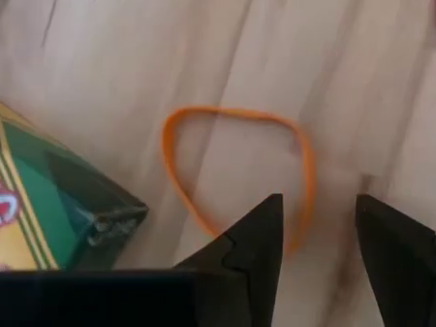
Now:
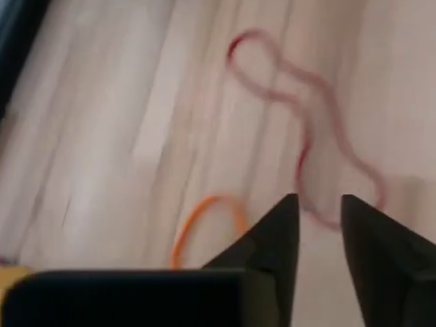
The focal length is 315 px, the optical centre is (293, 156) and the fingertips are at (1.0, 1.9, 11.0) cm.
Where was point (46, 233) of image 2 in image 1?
[17, 51]
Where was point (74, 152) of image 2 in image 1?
out of view
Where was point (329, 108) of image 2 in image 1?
out of view
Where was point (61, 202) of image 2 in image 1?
[40, 3]
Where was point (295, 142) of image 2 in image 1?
out of view
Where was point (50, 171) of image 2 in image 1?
out of view
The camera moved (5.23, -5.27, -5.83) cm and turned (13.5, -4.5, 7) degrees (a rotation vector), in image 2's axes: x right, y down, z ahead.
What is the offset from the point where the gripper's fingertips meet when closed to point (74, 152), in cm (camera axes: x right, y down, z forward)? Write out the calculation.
In image 1: out of view, so can't triangulate
Depth by eye: about 22.4 cm
Right of the camera: about -15.8 cm
Down from the camera: about -0.2 cm
From the fingertips = (right, down, depth) - fingertips = (-15.8, -0.2, 22.4) - (1.0, 1.9, 11.0) = (-16.8, -2.1, 11.4) cm
Is that point where the fingertips would close? no
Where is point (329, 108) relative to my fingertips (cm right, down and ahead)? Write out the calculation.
In image 1: out of view, so can't triangulate
Depth by eye: about 18.4 cm
Right of the camera = (x - centre x) * depth / focal length = (329 - 293) * 18.4 / 315 = 2.1 cm
Down from the camera = (y - centre y) * depth / focal length = (108 - 156) * 18.4 / 315 = -2.8 cm
From the fingertips = (right, down, depth) - fingertips = (2.1, -2.8, 18.4) - (1.0, 1.9, 11.0) = (1.1, -4.7, 7.4) cm
Is that point where the fingertips would close? no
